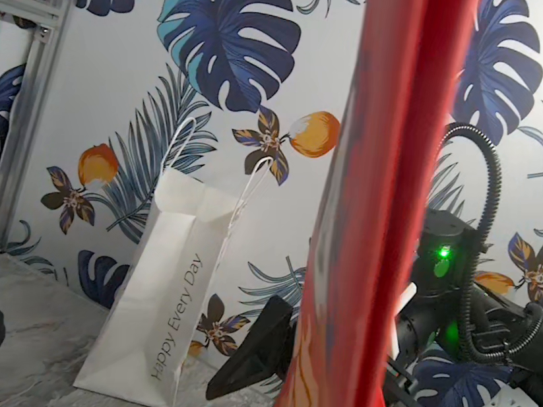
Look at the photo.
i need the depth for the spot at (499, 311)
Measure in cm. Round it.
39
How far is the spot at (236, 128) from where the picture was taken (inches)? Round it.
31
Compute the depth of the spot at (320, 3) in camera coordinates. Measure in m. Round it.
0.73
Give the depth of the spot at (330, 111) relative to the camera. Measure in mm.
745
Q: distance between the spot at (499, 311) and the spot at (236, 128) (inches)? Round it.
21
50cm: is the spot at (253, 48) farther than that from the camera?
Yes
